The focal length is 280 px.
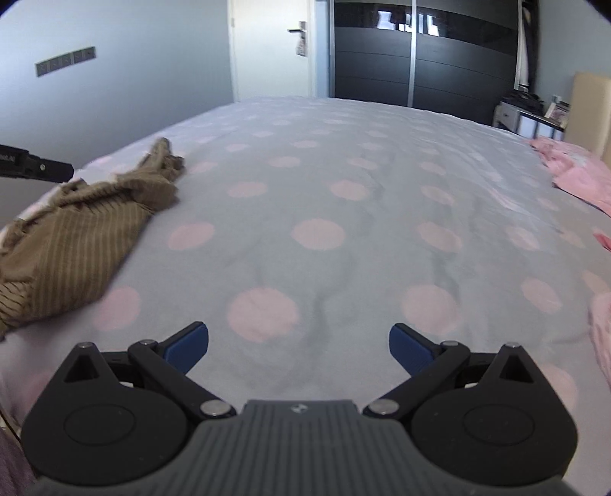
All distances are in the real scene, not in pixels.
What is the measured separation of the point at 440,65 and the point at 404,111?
1070 millimetres

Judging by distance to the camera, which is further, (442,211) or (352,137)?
(352,137)

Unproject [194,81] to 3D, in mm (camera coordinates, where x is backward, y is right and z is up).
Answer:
(-1771, -858, 1325)

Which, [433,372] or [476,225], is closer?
[433,372]

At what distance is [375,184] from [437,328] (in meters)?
0.31

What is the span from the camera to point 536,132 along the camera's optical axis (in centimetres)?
105.9

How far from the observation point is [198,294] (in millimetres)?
290

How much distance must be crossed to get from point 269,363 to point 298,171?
1.296 feet

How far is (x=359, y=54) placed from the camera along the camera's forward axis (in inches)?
70.48

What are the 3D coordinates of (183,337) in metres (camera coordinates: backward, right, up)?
(-0.099, -0.048, -0.033)

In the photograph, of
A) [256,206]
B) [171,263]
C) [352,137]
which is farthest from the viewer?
[352,137]

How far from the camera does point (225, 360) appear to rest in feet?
0.76

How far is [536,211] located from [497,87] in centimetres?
180.6

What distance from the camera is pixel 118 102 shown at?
1.30 m

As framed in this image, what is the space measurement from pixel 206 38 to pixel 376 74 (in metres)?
1.38

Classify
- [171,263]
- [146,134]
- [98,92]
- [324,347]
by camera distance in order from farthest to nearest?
[146,134] → [98,92] → [171,263] → [324,347]

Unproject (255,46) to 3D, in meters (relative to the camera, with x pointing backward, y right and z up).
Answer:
(-1.912, -0.427, 1.749)

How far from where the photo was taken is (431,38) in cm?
149.9

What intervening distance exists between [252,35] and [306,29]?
0.48 metres

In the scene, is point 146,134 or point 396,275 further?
point 146,134

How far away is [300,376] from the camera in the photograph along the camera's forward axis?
222mm

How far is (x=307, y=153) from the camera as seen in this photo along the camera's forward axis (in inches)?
24.31

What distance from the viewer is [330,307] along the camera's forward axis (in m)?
0.28
